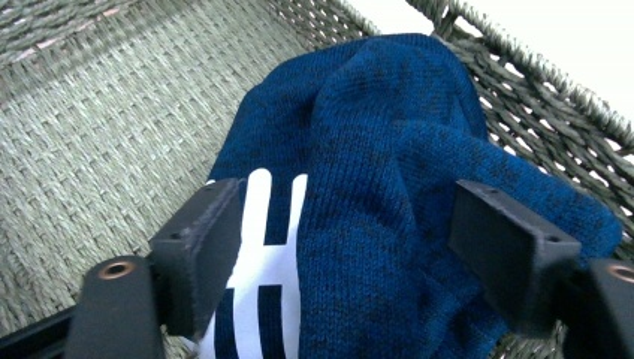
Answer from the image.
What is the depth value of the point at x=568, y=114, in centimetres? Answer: 12.6 cm
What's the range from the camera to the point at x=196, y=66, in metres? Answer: 0.260 m
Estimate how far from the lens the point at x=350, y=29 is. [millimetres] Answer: 210 mm
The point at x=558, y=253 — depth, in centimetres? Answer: 6.5 cm
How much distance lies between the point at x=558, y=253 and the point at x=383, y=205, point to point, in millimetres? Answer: 45 mm
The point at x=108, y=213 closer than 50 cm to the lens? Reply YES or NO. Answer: YES
